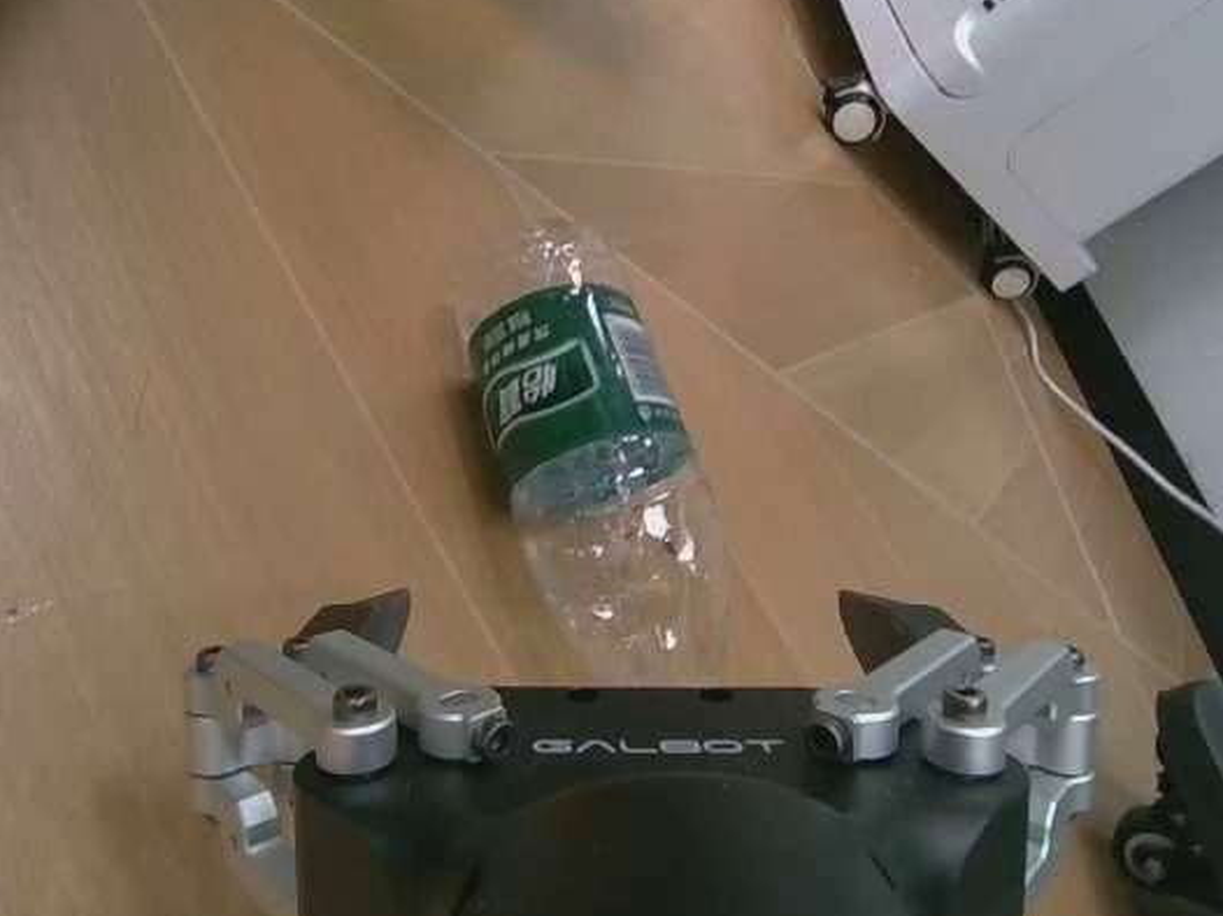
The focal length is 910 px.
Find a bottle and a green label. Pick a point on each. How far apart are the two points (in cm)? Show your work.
Bottle: pixel (589, 445), depth ≈ 27.1 cm
Green label: pixel (570, 375), depth ≈ 27.7 cm
Gap across the image ≈ 2.2 cm
Depth gap = 27.7 - 27.1 = 0.6 cm
Straight-line distance = √(gap across the image² + depth gap²) = √(2.2² + 0.6²) = 2.3 cm
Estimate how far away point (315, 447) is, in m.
0.262
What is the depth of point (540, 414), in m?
0.276
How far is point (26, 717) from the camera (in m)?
0.184
